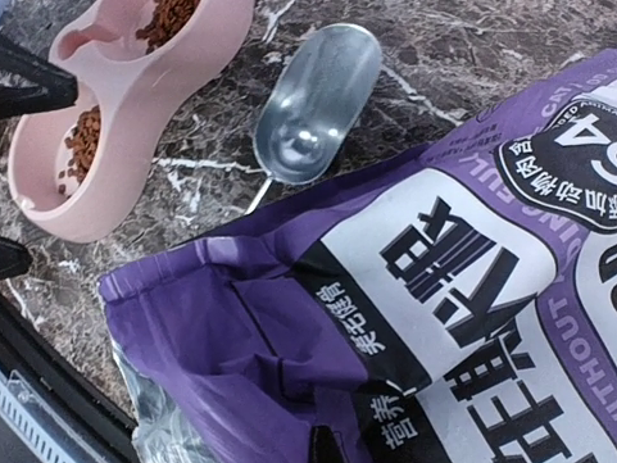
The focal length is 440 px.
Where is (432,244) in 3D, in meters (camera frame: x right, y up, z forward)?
(0.034, -0.004, 0.116)

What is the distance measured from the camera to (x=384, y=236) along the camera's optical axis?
0.404 ft

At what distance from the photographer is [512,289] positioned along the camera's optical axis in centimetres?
10.3

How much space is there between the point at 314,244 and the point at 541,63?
10.42 inches

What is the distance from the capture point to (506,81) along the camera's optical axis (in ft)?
0.945

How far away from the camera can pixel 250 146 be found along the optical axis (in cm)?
33.8

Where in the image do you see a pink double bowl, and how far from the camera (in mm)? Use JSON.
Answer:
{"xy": [121, 187], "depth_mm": 343}

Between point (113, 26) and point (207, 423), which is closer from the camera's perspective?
point (207, 423)

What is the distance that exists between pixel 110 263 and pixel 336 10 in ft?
0.956

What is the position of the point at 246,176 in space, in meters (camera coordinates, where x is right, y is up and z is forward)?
(-0.047, 0.042, 0.336)

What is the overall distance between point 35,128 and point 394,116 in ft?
1.106

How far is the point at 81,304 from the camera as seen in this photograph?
36.7 cm

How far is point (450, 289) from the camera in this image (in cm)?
10.9

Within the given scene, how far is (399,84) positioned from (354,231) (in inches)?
8.70

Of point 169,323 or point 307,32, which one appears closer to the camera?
point 169,323

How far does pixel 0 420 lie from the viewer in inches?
15.13

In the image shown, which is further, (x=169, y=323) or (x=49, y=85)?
(x=49, y=85)

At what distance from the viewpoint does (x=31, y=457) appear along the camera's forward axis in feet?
1.198
